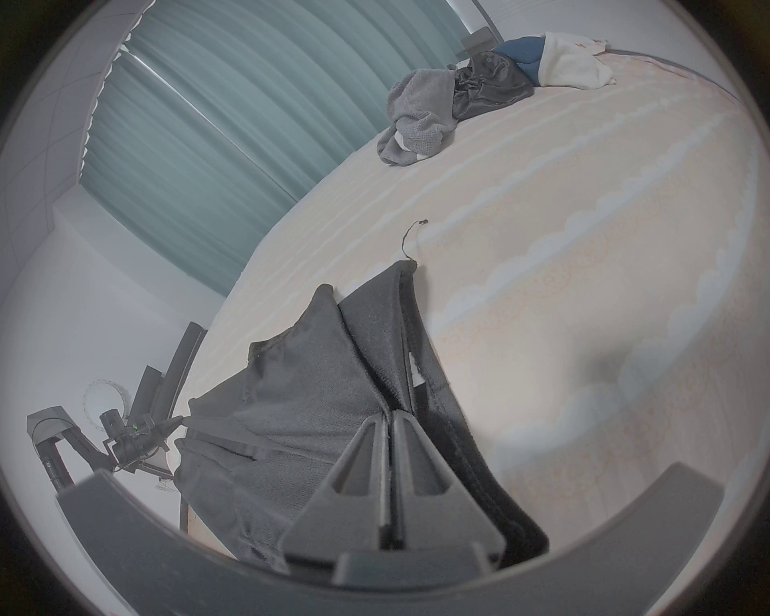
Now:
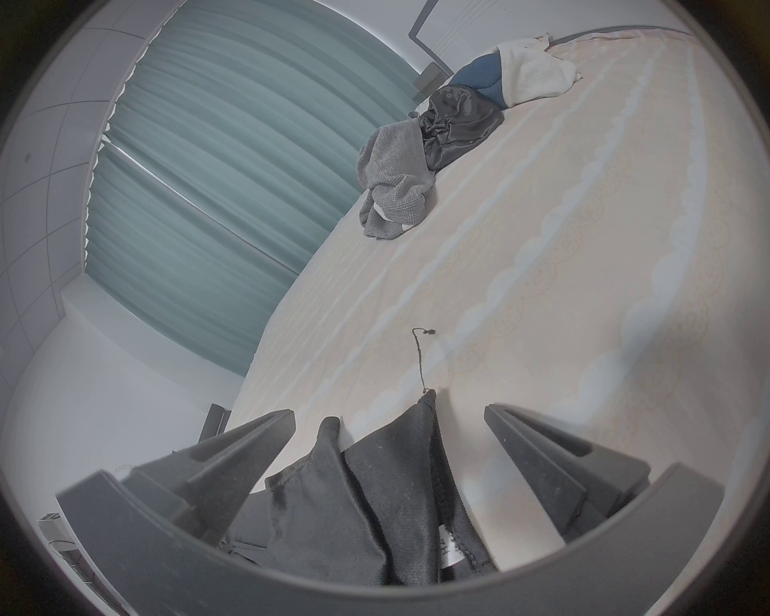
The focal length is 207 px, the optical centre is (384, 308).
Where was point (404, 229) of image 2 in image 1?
[418, 158]
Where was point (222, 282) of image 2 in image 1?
[219, 198]
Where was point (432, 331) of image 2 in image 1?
[426, 221]
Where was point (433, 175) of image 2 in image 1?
[455, 122]
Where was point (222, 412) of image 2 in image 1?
[199, 331]
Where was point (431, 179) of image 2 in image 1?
[453, 124]
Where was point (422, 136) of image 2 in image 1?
[454, 87]
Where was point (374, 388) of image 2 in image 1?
[368, 263]
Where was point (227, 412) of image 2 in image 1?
[205, 330]
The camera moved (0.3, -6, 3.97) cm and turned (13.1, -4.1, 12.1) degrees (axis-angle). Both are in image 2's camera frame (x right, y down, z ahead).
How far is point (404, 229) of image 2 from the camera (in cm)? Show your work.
Same point in image 1: (418, 158)
Lens distortion: too large to triangulate
Estimated depth ≈ 27.4 cm
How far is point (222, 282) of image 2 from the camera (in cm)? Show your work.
Same point in image 1: (219, 198)
Lens distortion: too large to triangulate
Estimated depth ≈ 152.9 cm
